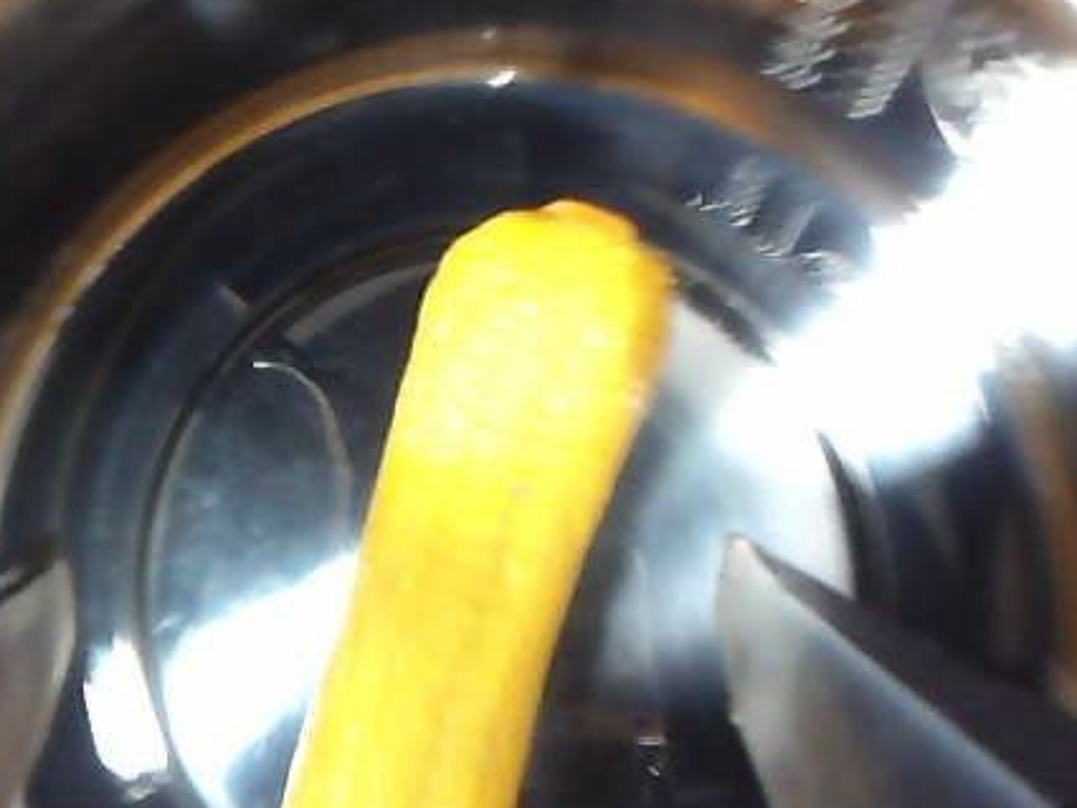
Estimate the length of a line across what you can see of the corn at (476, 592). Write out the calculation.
Real span ≈ 3.1 cm
Edge pixels: (358, 561), (566, 616)
Apparent span = √((566 - 358)² + (616 - 561)²) = 215 px
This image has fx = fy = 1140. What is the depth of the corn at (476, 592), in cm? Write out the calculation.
Depth = focal length × real span / apparent span = 1140 × 3.1 / 215 = 16.4 cm
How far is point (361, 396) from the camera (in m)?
0.219
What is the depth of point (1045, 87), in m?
0.149
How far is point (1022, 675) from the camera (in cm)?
17.3
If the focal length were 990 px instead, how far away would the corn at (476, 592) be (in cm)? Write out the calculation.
Depth = focal length × real span / apparent span = 990 × 3.1 / 215 = 14.3 cm
